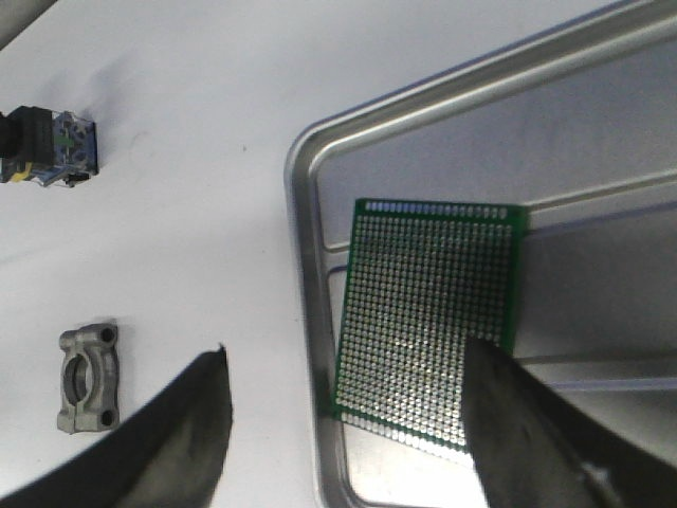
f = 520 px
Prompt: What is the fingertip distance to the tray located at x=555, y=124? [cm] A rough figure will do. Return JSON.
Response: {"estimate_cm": 10}

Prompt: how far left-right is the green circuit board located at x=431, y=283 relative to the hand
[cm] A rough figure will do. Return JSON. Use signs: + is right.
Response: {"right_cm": 3}

